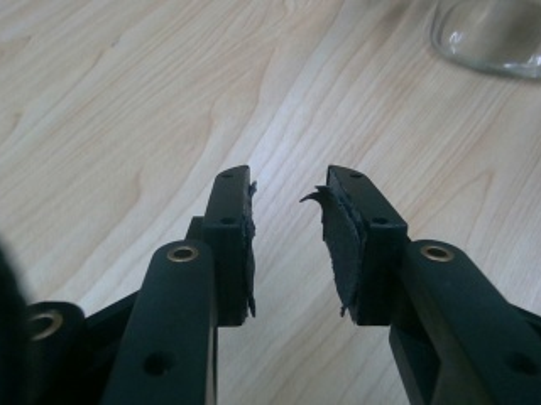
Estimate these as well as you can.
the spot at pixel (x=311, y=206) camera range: 170 mm.
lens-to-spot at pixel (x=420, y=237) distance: 157 mm.
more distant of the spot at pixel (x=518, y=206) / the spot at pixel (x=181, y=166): The spot at pixel (x=181, y=166).
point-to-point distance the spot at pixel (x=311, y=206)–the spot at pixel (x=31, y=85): 205 mm.
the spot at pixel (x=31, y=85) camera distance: 237 mm.
